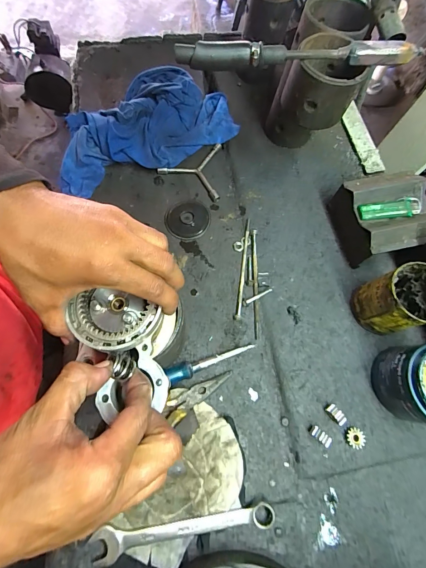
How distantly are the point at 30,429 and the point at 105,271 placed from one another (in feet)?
0.347

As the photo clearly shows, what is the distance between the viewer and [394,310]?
40.4 cm

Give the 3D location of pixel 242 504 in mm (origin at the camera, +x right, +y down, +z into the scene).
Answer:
(34, 250, 430)

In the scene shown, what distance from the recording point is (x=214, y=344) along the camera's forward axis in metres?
0.483

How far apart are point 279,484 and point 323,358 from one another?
0.163 meters

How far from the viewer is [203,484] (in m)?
0.419

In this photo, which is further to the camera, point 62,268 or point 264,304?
point 264,304

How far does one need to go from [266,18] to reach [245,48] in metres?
0.265

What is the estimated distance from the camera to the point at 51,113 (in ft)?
5.108

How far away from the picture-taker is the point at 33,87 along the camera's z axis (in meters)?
1.449

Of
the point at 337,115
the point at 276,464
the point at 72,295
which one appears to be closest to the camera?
the point at 72,295

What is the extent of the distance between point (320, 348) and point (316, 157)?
0.346 meters

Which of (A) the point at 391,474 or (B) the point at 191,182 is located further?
(B) the point at 191,182

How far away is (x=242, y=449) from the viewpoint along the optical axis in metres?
0.451

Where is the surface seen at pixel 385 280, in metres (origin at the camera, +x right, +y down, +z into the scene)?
(0.223, -0.012, 0.421)

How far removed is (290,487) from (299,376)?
128mm

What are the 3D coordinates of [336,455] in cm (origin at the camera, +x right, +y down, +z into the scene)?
(15.7, 20.9, 45.7)

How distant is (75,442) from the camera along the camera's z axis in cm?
22.0

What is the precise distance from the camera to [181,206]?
0.535m

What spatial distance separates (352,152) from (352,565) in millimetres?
594

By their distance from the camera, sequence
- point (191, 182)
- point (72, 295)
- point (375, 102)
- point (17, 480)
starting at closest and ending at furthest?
point (17, 480) < point (72, 295) < point (191, 182) < point (375, 102)

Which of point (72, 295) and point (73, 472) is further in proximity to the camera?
point (72, 295)

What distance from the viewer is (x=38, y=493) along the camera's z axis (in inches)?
7.80
